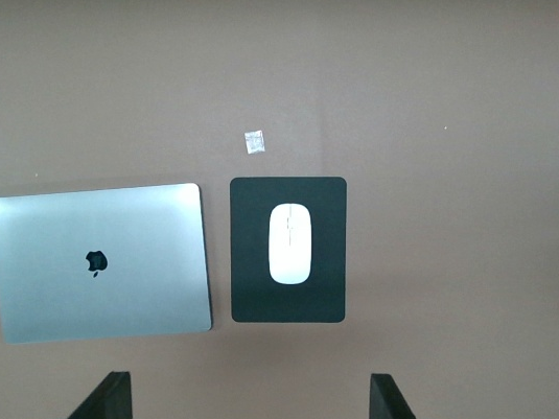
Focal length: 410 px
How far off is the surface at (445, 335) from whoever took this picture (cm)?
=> The depth is 57.0 cm.
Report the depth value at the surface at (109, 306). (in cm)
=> About 56.6 cm.
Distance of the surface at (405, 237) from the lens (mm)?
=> About 565 mm from the camera.
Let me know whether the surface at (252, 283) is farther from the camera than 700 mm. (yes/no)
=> no
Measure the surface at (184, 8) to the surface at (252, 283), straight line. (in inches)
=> Roughly 15.2 in.
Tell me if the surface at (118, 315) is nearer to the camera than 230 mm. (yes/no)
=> no
